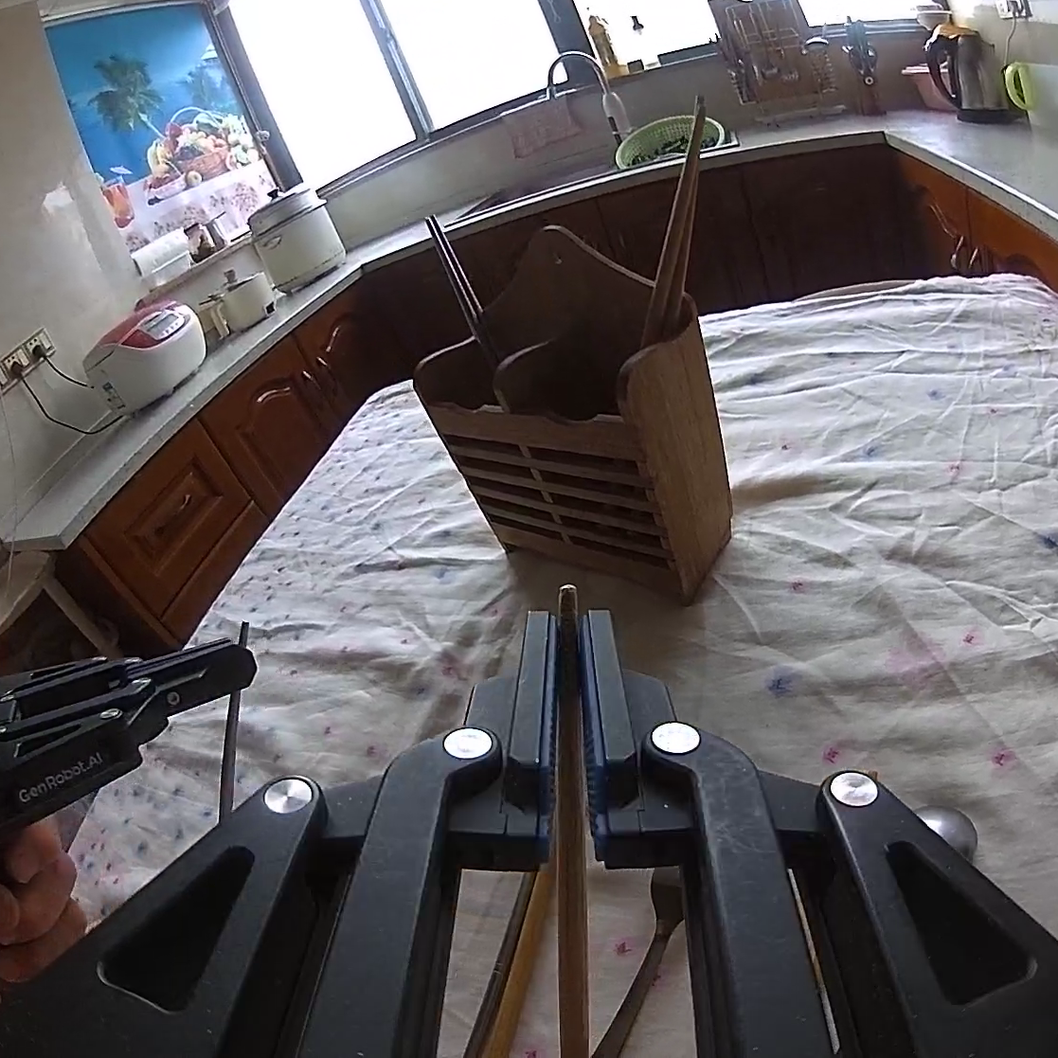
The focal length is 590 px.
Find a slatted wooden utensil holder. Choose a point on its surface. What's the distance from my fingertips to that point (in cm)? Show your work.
Where the fingertips would meet: at (565, 638), depth ≈ 12.9 cm
Slatted wooden utensil holder: at (624, 491), depth ≈ 27.4 cm
Forward = object depth - fingertip depth = 27.4 - 12.9 = 14.5 cm
Right of the fingertips ≈ 2.9 cm
Down from the fingertips ≈ -3.0 cm
Straight-line distance = √(forward² + right² + down²) = √(14.5² + 2.9² + (-3.0)²) = 15.1 cm
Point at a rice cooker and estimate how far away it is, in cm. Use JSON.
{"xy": [156, 346], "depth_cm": 107.4}
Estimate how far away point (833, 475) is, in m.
0.331
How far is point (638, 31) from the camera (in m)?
1.438
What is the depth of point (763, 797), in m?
0.061
